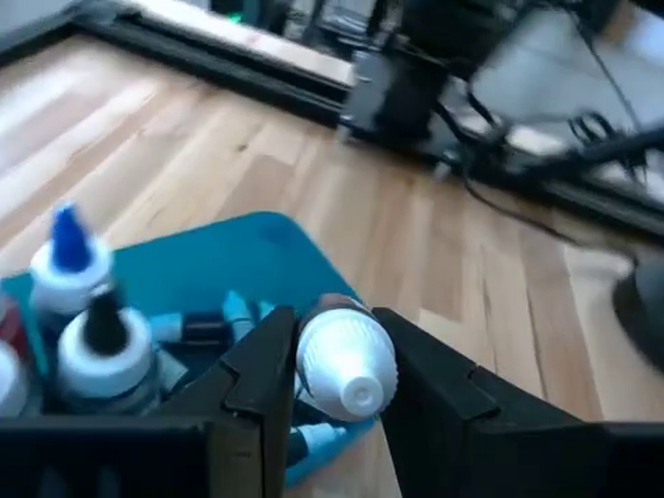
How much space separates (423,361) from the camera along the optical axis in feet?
0.258

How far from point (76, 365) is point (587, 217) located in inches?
19.31

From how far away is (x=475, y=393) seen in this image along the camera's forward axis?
2.67 inches

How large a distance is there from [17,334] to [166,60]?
39.6cm

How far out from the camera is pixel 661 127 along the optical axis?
1.371 feet

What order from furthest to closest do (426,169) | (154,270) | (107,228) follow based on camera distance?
(426,169) > (107,228) > (154,270)

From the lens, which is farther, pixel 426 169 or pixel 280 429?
pixel 426 169

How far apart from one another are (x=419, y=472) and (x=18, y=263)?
271 millimetres

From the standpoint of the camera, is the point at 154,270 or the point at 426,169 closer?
the point at 154,270

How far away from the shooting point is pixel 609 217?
474 millimetres

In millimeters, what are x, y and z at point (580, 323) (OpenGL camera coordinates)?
(195, -59, -366)

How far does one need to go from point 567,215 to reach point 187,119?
39.3cm

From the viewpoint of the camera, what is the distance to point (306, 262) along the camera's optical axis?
9.79 inches

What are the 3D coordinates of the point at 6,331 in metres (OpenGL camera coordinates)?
(-0.111, -0.028, -0.144)

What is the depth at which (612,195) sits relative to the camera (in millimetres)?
498

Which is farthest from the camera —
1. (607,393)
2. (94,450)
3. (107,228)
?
(607,393)

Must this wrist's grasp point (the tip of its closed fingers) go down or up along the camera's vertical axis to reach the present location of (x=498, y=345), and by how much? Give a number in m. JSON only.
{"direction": "down", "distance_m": 0.048}

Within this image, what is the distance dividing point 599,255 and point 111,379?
1.479ft

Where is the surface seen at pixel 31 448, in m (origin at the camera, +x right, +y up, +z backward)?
(-0.023, -0.015, -0.032)

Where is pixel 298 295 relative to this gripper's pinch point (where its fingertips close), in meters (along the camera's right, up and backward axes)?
(-0.022, -0.007, -0.149)

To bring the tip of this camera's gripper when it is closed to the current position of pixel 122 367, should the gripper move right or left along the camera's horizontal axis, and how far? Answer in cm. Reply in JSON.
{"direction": "left", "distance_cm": 6.7}

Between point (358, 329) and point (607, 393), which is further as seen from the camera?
point (607, 393)

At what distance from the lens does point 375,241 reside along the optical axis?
0.365m

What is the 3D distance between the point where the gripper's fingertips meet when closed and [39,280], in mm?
111

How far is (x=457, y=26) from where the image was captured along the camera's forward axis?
1.269 ft

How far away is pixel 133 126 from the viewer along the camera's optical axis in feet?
1.241

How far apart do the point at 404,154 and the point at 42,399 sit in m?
0.396
